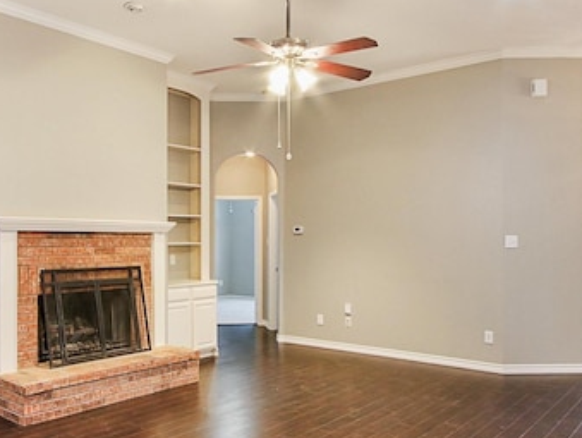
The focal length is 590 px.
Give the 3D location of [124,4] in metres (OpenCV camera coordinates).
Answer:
(-1.36, -1.75, 4.65)

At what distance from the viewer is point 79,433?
4.00m

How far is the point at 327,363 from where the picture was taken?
655cm

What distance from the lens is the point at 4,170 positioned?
14.7 feet

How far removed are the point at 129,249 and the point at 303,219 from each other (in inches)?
108

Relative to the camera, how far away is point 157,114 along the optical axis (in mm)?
5947

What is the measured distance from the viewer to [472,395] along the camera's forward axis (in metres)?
5.51

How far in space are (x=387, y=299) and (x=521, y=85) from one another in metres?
2.68

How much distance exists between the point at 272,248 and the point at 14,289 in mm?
4798

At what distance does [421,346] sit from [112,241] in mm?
3655

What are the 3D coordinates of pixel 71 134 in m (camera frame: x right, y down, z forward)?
(-1.97, -0.75, 5.03)

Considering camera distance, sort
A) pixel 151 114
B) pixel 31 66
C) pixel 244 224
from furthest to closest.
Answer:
pixel 244 224 → pixel 151 114 → pixel 31 66

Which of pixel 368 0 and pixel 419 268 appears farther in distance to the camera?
pixel 419 268

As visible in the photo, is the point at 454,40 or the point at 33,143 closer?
the point at 33,143

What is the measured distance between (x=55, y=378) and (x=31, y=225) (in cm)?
122

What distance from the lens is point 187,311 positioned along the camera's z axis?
21.0 ft

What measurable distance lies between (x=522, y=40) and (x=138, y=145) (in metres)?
3.87

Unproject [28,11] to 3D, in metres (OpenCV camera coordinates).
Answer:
(-2.18, -1.73, 4.61)

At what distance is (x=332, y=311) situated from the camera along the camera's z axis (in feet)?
24.4

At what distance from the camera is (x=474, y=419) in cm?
482

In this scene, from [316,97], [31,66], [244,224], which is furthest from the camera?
[244,224]

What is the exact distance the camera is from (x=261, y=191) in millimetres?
9222
